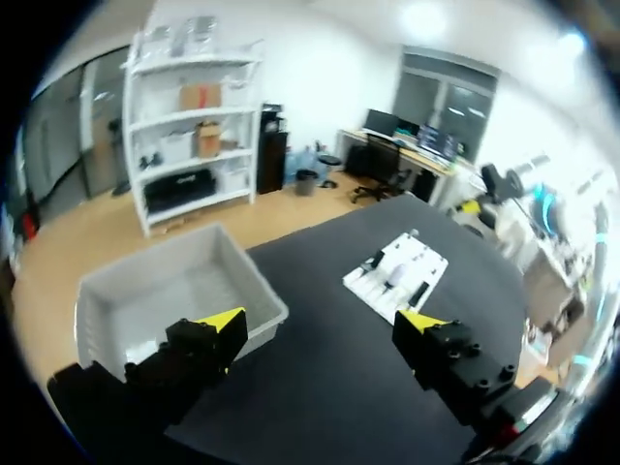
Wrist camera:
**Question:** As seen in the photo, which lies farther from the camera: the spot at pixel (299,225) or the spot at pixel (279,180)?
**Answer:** The spot at pixel (279,180).

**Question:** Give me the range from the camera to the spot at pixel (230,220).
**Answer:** 1.74 metres.

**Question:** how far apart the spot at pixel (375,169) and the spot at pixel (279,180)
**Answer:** 1.10 metres.

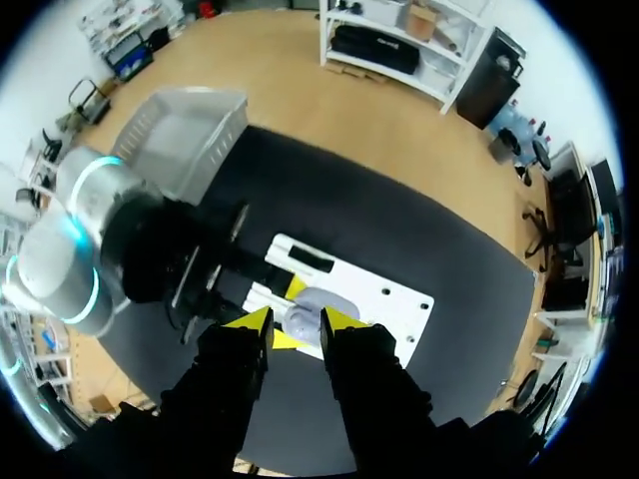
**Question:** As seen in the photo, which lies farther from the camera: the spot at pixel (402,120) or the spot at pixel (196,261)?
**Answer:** The spot at pixel (402,120).

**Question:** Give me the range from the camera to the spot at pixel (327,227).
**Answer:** 0.35 metres.

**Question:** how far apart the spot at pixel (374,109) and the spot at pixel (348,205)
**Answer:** 1.36 metres.

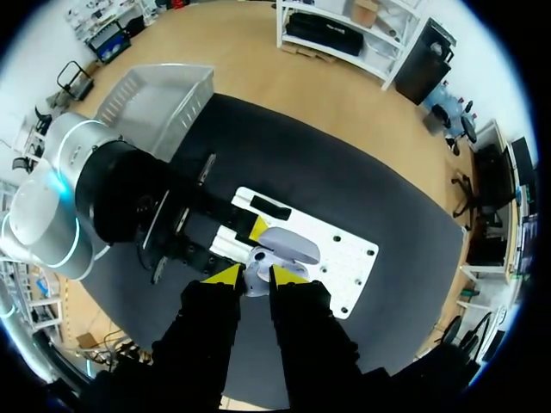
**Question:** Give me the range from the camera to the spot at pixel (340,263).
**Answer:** 0.30 metres.

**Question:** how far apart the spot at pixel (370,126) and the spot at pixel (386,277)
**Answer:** 1.29 metres.

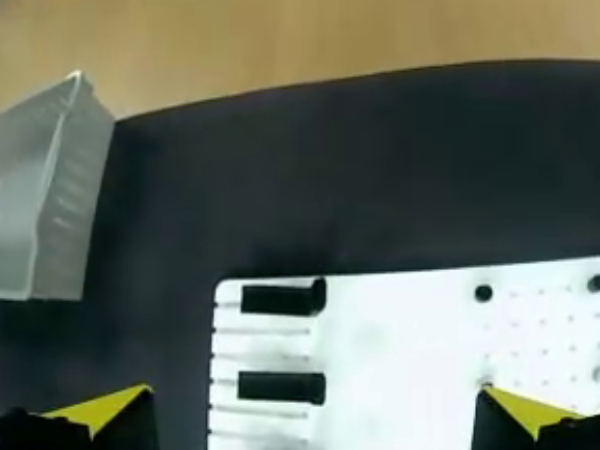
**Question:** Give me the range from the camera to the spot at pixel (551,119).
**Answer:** 0.30 metres.

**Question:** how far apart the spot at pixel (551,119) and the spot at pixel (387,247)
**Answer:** 0.17 metres.

